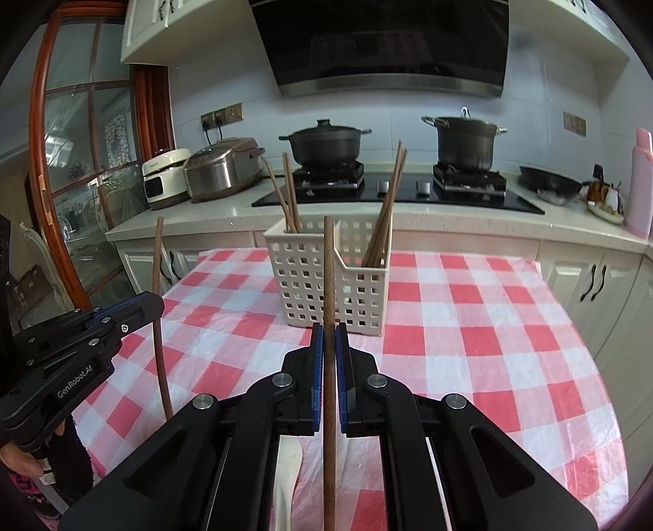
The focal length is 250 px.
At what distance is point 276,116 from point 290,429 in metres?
1.194

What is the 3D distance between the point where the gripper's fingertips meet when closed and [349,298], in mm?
189

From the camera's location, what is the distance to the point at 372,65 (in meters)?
0.685

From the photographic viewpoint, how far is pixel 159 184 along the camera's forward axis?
33.17 inches

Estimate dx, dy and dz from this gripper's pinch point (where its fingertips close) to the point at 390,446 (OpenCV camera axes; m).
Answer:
(0.015, 0.010, -0.076)

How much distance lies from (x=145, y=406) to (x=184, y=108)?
1.428m

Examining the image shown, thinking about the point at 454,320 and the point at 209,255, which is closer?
the point at 454,320

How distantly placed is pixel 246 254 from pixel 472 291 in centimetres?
51.7

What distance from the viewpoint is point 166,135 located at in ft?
3.441

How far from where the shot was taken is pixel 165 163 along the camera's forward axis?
82.8 centimetres

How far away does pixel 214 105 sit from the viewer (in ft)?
3.218

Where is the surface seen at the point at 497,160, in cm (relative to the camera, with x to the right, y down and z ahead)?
(74.7, -48.4, 84.8)

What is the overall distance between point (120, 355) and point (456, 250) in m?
0.708

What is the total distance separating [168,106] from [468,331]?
1.644m

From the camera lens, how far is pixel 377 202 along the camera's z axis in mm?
570

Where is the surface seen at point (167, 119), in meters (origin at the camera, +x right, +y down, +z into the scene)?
(-0.902, -0.845, 1.015)

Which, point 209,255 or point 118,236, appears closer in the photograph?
point 209,255

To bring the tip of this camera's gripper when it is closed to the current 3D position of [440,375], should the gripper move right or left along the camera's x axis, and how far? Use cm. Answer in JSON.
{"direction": "right", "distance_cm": 13.3}

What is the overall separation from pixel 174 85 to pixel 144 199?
28.23 inches

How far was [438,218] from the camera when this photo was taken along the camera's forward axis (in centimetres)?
47.9

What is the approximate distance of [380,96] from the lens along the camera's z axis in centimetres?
84.4

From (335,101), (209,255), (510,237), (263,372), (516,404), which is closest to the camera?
(516,404)

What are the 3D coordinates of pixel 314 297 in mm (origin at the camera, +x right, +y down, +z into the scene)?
(-17, 35, 324)

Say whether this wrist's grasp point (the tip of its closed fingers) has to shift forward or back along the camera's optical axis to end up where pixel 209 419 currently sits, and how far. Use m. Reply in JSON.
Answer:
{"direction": "back", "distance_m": 0.070}

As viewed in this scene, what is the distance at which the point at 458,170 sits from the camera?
2.082 ft

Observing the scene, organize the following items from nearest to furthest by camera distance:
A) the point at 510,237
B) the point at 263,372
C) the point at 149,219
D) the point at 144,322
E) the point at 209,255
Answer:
the point at 144,322
the point at 263,372
the point at 510,237
the point at 209,255
the point at 149,219
